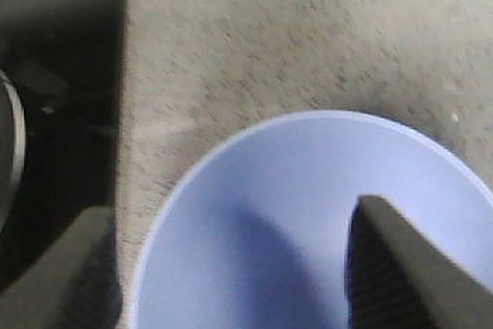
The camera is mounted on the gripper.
What's the approach distance from the fingertips to the light blue bowl at pixel column 287, row 262? Report lengths in mm. Digits only. Answer: 164
sideways and vertical correction to aim the gripper at the light blue bowl at pixel column 287, row 262? Report lengths in mm. Digits only. Count right and down as positive. Answer: [25, 124]
